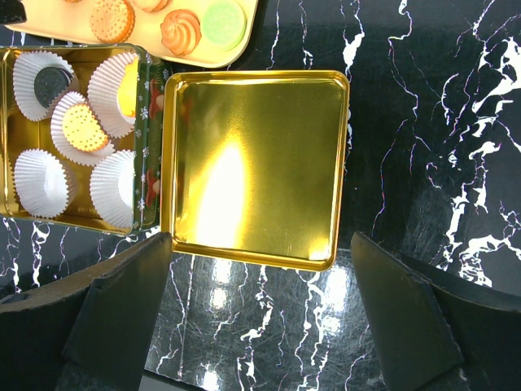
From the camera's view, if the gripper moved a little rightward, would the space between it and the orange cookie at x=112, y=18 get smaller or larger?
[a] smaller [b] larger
b
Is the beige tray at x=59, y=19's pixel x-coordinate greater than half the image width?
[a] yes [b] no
b
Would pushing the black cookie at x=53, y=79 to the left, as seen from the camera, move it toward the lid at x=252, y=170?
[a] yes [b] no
b
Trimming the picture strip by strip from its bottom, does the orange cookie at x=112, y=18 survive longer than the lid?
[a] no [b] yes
b
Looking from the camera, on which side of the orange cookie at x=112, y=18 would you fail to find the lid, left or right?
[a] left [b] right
a
